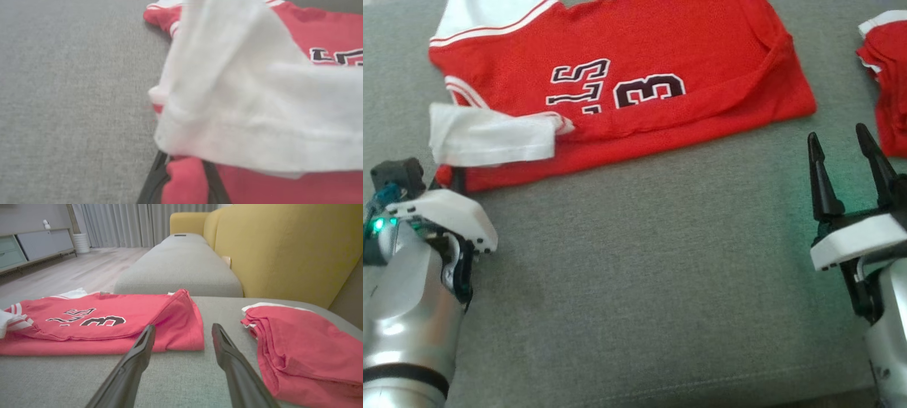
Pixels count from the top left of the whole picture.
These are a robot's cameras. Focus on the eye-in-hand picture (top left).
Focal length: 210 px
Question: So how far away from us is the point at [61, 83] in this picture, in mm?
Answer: I'd say 138 mm.

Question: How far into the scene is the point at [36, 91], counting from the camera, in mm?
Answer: Roughly 131 mm from the viewpoint.

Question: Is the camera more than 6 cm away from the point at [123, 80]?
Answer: Yes

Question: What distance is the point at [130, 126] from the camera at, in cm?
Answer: Close to 11.9 cm.

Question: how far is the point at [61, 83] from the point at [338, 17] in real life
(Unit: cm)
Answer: Around 30.1 cm.

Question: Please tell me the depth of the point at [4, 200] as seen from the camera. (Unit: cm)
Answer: About 8.9 cm from the camera.

